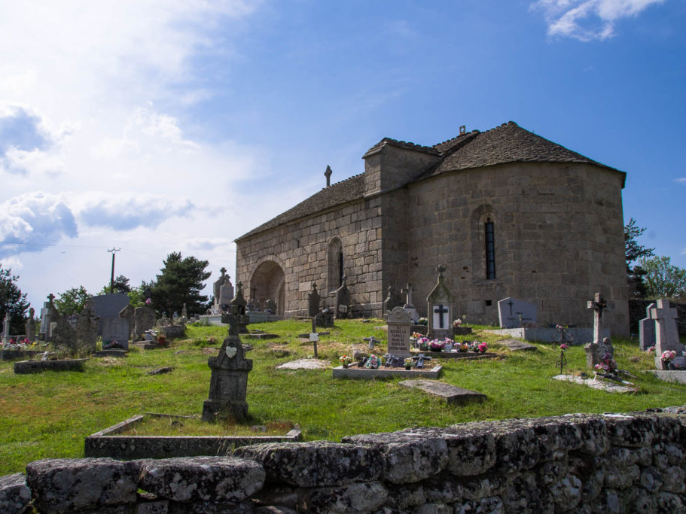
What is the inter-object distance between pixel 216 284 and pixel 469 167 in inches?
684

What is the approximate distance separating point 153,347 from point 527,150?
1507cm

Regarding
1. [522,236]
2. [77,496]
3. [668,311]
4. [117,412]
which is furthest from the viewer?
[522,236]

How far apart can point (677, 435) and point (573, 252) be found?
16871 mm

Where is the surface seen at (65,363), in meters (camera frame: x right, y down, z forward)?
(-6.52, 2.49, 13.54)

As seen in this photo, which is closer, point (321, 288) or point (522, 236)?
point (522, 236)

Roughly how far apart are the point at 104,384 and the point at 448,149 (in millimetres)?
19072

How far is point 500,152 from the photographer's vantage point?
2258 centimetres

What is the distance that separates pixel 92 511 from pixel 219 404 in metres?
5.84

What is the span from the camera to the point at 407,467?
11.4 ft

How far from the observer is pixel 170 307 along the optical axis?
53123mm

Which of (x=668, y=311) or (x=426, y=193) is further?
(x=426, y=193)

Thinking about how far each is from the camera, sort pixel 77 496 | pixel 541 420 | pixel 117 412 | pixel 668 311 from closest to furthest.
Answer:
pixel 77 496 < pixel 541 420 < pixel 117 412 < pixel 668 311

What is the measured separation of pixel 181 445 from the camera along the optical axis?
6.61 meters

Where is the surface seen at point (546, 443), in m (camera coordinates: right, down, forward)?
(1.41, 1.30, 4.09)

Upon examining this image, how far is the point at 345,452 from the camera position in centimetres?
337

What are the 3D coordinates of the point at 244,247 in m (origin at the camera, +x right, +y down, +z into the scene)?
(-6.05, -0.60, 35.59)

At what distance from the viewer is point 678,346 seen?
13926 mm

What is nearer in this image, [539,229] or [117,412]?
[117,412]

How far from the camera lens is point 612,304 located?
2124 centimetres

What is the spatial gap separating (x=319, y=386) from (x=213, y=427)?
3531 mm

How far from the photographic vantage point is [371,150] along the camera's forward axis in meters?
25.4

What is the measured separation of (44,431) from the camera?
8164 mm
